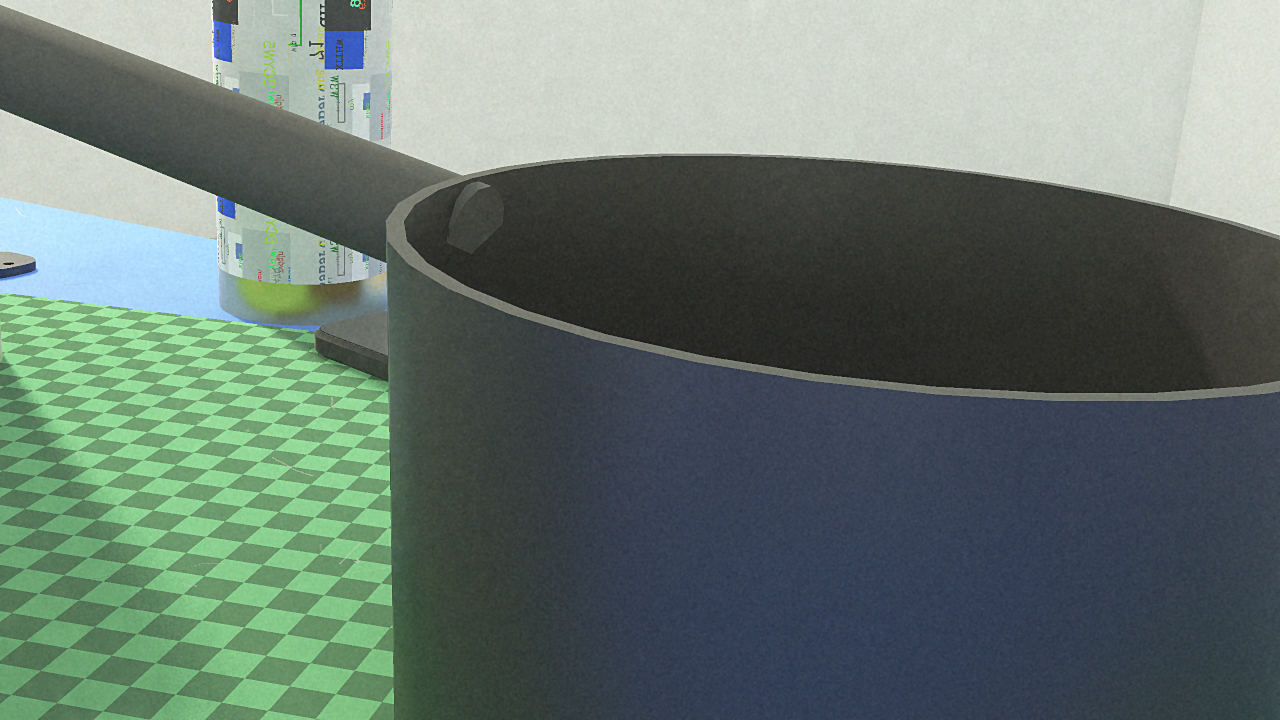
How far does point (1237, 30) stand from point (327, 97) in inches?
171.60

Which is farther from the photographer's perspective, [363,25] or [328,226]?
[363,25]

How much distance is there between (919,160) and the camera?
13.940 ft

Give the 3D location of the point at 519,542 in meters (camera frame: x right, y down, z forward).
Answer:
(-0.017, 0.026, 0.208)

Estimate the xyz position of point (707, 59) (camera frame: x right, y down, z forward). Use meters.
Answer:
(0.177, -0.789, 3.906)

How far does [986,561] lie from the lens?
7.28 inches

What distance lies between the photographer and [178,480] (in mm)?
379

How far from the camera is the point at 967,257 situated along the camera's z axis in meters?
0.336

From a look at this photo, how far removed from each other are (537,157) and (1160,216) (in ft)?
11.661

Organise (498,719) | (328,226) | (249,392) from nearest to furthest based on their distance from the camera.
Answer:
(498,719)
(328,226)
(249,392)

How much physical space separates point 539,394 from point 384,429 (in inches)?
9.15

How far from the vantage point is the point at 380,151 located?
29.5cm

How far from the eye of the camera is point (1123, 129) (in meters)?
4.492

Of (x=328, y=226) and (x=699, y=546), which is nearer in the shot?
(x=699, y=546)

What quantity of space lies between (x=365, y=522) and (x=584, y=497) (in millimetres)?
175

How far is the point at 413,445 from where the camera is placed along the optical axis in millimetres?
230

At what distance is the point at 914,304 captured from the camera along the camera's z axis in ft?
1.123

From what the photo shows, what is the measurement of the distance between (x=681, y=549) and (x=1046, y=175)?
4448mm

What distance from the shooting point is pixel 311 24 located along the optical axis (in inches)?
19.41

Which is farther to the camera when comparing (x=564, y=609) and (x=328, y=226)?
(x=328, y=226)

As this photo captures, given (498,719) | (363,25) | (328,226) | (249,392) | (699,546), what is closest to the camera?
(699,546)

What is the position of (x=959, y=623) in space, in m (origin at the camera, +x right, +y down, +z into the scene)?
(0.040, 0.033, 0.188)

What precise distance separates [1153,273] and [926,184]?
0.177 feet
